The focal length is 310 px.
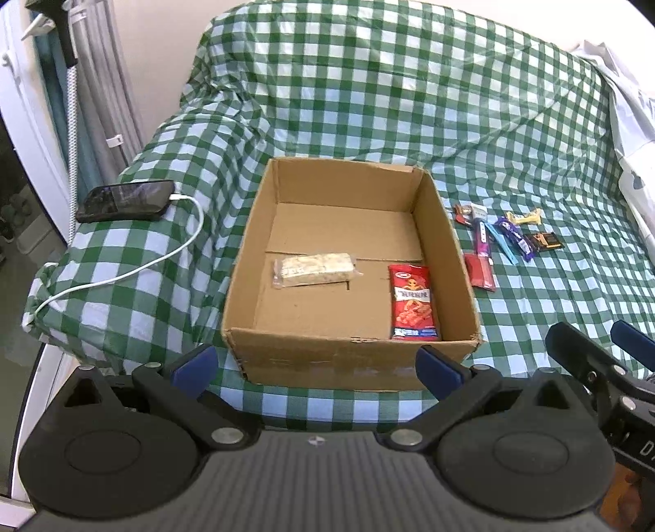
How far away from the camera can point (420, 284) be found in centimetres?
43.4

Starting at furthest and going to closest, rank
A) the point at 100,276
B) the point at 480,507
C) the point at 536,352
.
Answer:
the point at 536,352, the point at 100,276, the point at 480,507

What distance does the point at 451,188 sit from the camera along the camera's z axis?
64.2 centimetres

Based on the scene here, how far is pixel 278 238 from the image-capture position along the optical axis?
498 mm

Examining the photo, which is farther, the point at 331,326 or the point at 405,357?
the point at 331,326

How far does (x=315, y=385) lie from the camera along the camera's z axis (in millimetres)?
365

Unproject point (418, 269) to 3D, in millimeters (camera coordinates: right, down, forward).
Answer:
(154, -6, 455)

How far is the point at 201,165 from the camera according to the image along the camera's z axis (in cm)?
46.7

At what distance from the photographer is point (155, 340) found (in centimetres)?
30.8

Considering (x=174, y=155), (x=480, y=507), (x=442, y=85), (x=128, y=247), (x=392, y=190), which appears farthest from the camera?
(x=442, y=85)

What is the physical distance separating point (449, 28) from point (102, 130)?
0.930 m

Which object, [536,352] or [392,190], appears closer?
[536,352]

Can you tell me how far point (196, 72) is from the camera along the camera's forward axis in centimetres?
63.6

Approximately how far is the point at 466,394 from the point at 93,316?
0.336 meters

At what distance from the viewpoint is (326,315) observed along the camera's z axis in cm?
41.3

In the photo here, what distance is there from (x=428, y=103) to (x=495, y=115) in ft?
0.592

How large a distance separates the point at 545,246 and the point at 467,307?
0.379 meters

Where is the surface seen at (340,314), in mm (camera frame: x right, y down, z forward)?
(30, 56, 415)

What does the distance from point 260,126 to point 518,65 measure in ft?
2.258

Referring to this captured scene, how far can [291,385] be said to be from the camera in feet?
1.209

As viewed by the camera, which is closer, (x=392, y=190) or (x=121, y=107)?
(x=392, y=190)

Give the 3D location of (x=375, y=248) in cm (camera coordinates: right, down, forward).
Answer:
(9.2, -4.2, 49.4)

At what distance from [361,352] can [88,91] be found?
853mm
